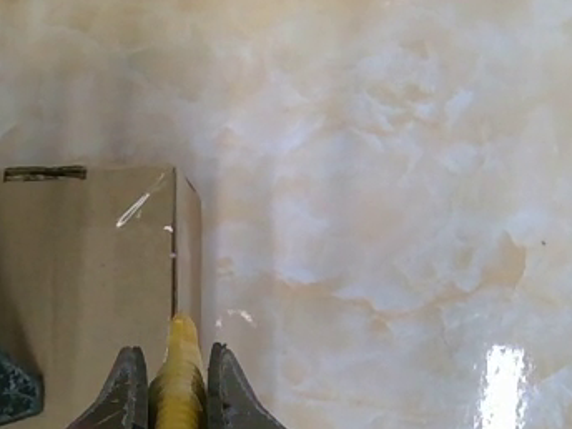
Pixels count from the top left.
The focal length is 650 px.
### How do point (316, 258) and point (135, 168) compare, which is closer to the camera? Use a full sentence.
Point (316, 258) and point (135, 168) differ in depth, and the closer of them is point (135, 168).

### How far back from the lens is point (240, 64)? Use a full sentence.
The distance from the camera to point (240, 64) comes out to 275 mm.

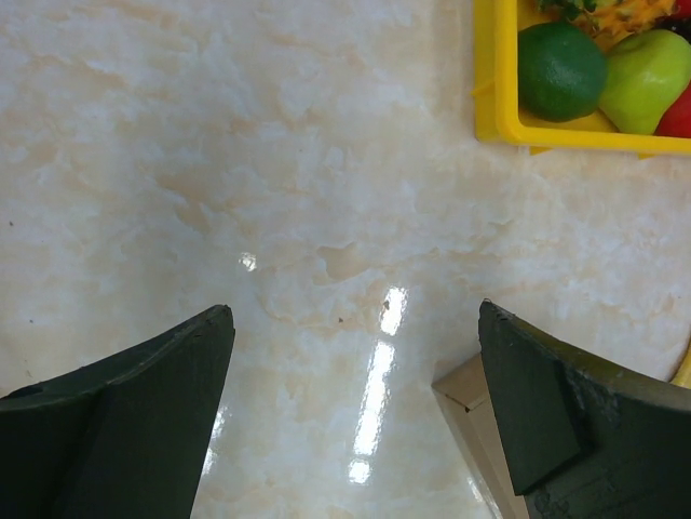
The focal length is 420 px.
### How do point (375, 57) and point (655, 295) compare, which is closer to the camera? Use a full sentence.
Point (375, 57) and point (655, 295) differ in depth, and the closer of them is point (375, 57).

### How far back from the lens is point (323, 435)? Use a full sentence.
The distance from the camera to point (323, 435) comes out to 326 mm.

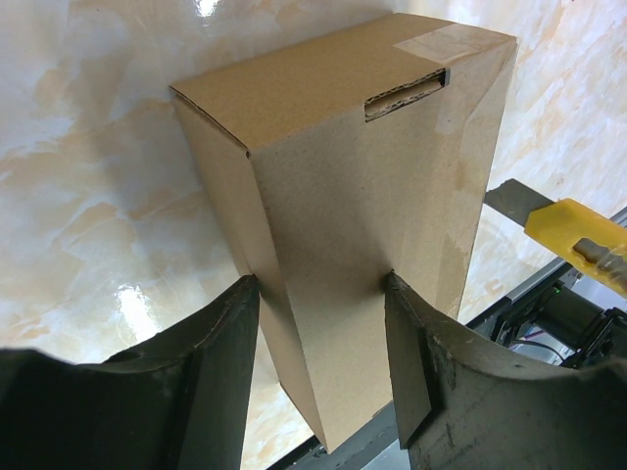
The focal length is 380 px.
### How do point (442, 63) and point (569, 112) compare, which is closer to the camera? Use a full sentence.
Point (442, 63) and point (569, 112) differ in depth, and the closer of them is point (442, 63).

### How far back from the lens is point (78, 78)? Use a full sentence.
The distance from the camera to point (78, 78) comes out to 97 mm.

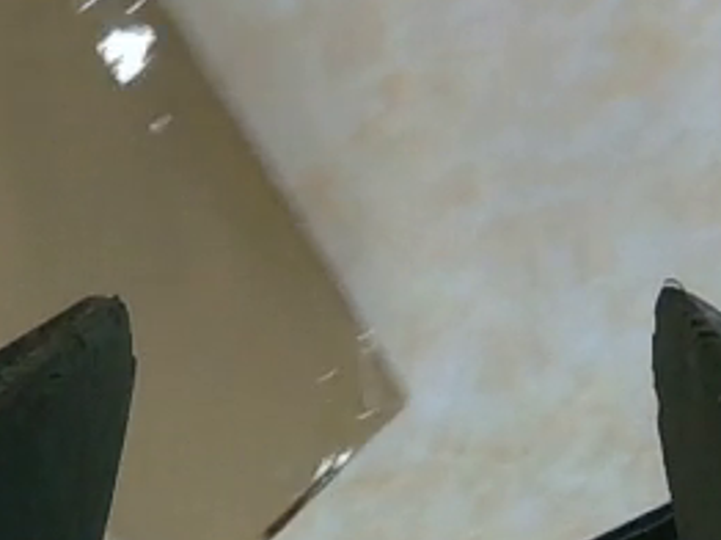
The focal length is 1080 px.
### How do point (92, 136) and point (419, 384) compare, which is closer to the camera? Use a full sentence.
Point (92, 136) and point (419, 384) differ in depth, and the closer of them is point (92, 136).

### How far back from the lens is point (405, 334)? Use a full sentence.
The distance from the camera to point (405, 334) comes out to 407 mm.

